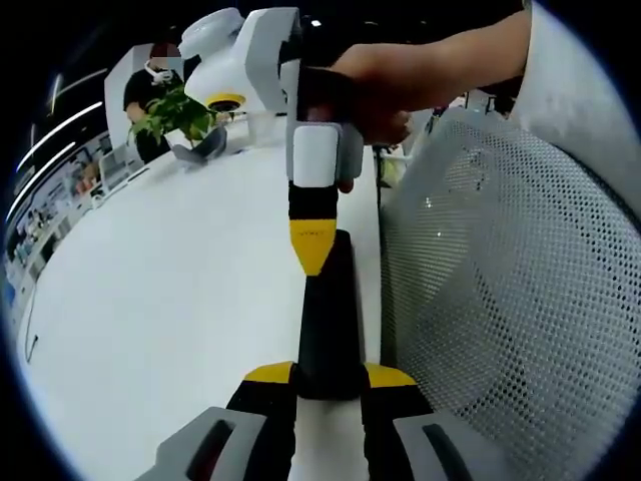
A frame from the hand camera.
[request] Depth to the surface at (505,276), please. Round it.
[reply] Roughly 0.08 meters.
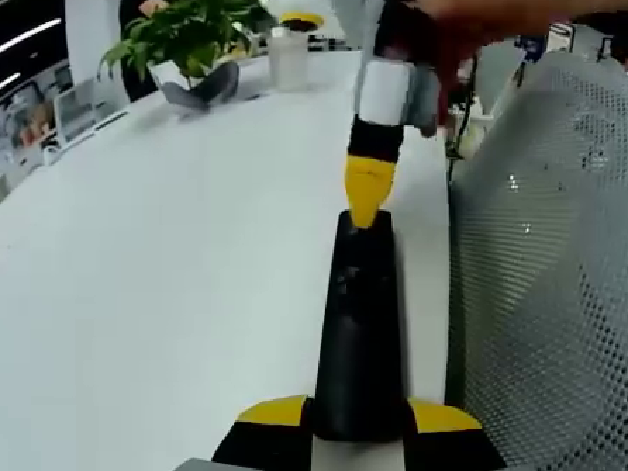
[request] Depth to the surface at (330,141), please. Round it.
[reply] Roughly 0.35 meters.
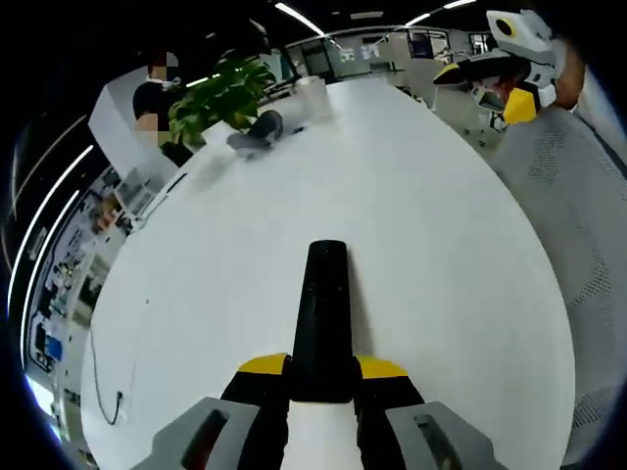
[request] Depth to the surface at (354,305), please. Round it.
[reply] Roughly 0.18 meters.
